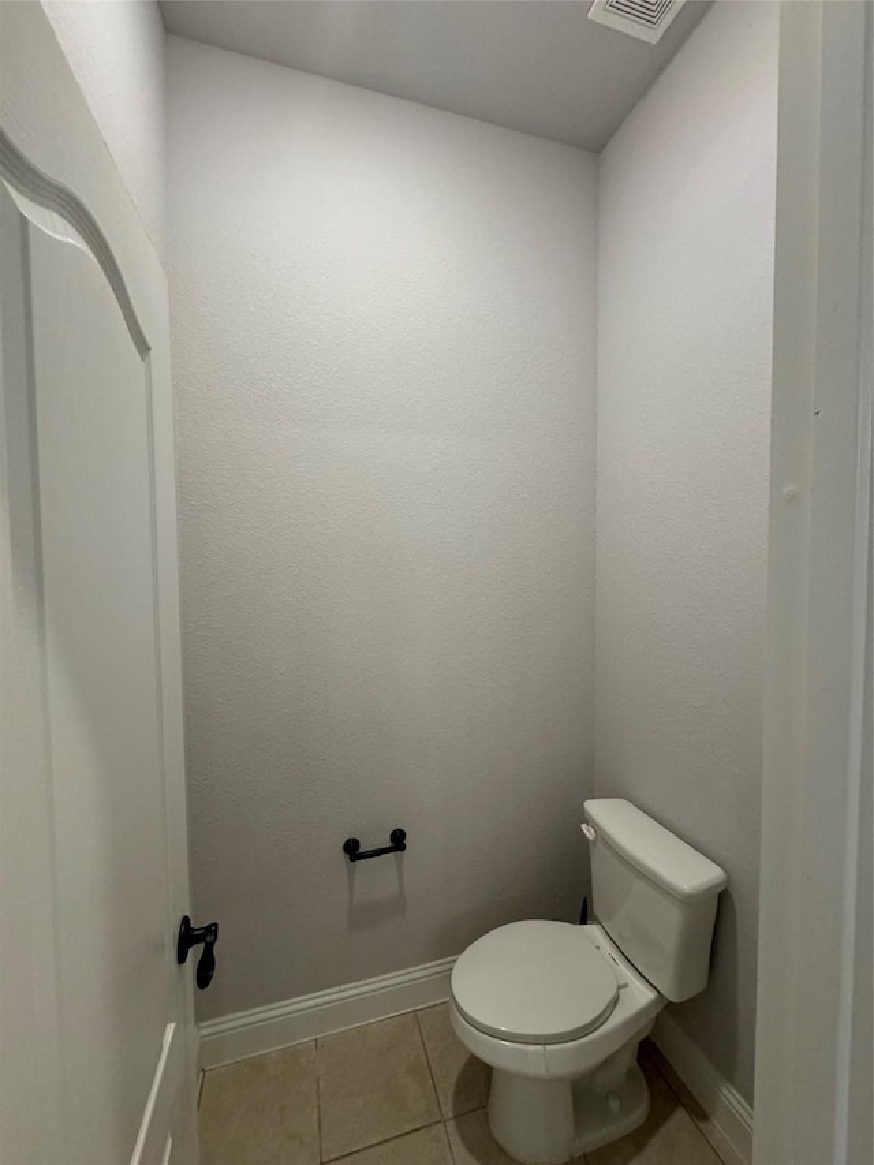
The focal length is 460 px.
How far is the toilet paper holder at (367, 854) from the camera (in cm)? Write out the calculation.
Edges: (342, 851), (406, 837)
Actual span: about 19.3 cm
Span in the image = sqrt((406 - 342)^2 + (851 - 837)^2) = 66 px
Distance from the camera = focal length * actual span / span in the image = 460 * 19.3 / 66 = 134.5 cm
